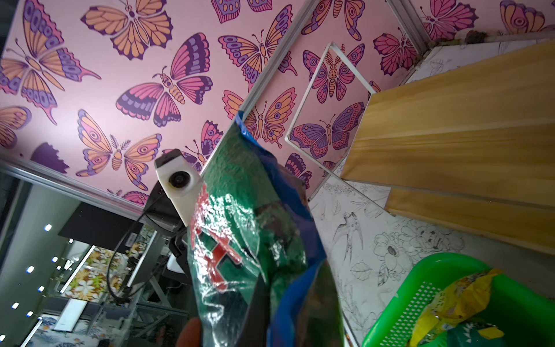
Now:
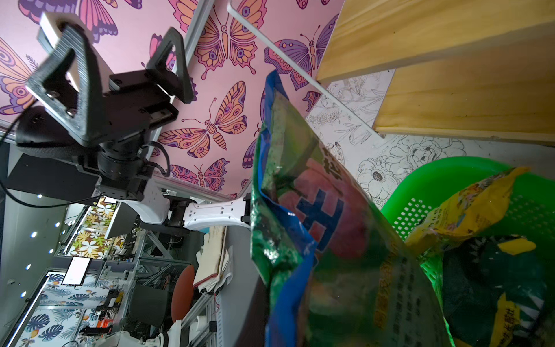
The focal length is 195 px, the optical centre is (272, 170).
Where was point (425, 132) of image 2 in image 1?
[430, 220]
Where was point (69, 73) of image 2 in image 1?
hidden
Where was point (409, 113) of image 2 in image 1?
[415, 201]
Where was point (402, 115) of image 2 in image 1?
[409, 202]
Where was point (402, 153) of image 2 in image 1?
[412, 233]
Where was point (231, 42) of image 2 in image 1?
[265, 126]
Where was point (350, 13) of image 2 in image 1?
[366, 133]
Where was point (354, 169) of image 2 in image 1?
[371, 240]
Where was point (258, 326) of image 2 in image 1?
on the gripper
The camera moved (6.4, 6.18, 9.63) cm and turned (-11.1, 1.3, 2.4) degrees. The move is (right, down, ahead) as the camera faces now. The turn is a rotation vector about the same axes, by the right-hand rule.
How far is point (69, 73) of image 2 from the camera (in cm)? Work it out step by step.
In image 1: hidden, so can't triangulate
Depth by eye ≈ 15.7 cm
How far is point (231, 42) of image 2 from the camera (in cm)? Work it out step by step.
In image 1: (265, 126)
Lens distortion: small, but non-square pixels can throw off triangulation
Depth by eye ≈ 54.3 cm
